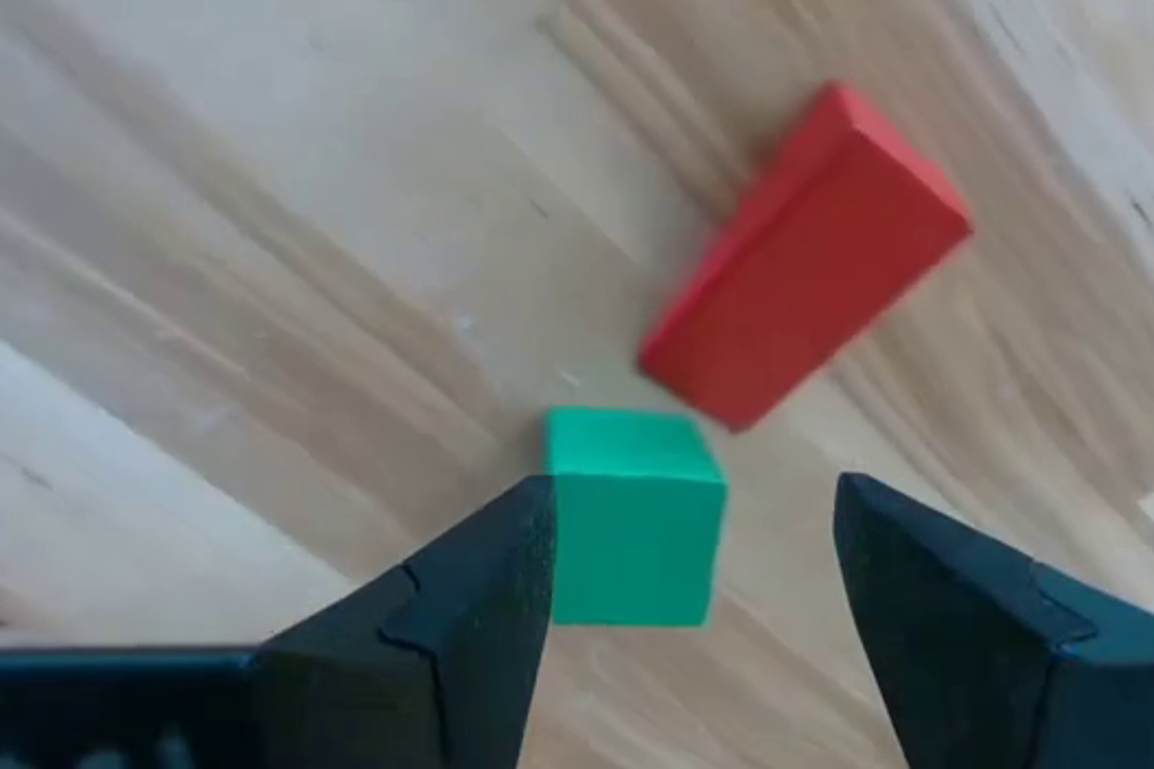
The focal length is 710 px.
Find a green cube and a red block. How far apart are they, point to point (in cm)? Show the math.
Green cube: pixel (629, 518), depth ≈ 12.0 cm
Red block: pixel (806, 255), depth ≈ 12.5 cm
Gap across the image ≈ 5.5 cm
Depth gap = 12.5 - 12.0 = 0.5 cm
Distance = sqrt(gap across the image^2 + depth gap^2) = sqrt(5.5^2 + 0.5^2) = 5.5 cm
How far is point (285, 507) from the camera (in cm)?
14.6
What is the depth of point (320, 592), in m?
0.153
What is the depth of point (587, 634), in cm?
16.5
